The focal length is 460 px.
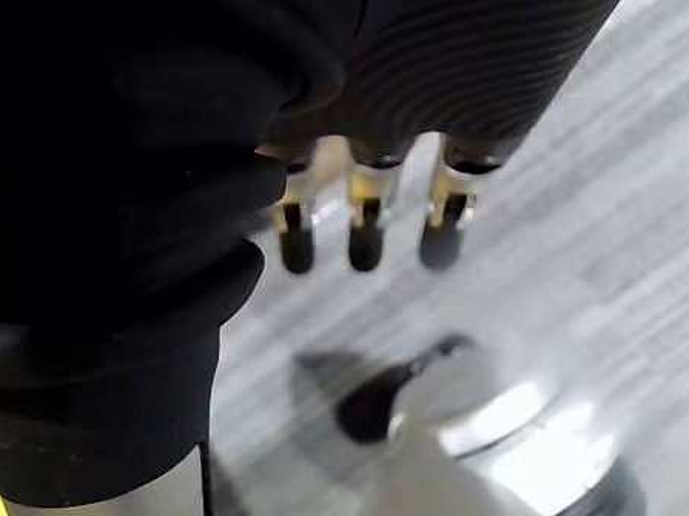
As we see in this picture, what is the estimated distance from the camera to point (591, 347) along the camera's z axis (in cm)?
55.0

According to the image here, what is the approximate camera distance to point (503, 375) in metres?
0.233

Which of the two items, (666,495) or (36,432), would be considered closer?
(36,432)

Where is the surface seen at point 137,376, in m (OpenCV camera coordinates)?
(-0.030, 0.017, 0.063)

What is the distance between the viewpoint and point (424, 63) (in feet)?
0.284

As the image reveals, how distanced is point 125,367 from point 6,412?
0.019 m

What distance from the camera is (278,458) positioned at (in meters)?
0.551

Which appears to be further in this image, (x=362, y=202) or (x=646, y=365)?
(x=646, y=365)

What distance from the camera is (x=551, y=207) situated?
579 millimetres

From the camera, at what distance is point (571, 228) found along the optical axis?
1.882 feet

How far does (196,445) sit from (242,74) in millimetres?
59

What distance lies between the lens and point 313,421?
21.88 inches

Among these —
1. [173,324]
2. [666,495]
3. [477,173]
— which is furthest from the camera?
[666,495]

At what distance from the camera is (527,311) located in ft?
1.838

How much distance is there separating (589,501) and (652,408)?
406mm

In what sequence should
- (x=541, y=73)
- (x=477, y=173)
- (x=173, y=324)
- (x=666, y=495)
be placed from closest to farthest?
(x=173, y=324) < (x=541, y=73) < (x=477, y=173) < (x=666, y=495)

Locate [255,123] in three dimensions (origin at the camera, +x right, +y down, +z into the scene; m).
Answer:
(-0.012, -0.018, 0.064)

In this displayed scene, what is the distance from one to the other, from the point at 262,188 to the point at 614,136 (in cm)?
62.4

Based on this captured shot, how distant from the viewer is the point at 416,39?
81 millimetres

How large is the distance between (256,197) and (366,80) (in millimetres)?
37

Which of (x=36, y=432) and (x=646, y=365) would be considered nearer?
(x=36, y=432)

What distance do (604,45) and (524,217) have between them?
0.223 meters

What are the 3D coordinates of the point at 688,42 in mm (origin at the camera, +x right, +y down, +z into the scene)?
(393, -245, 602)
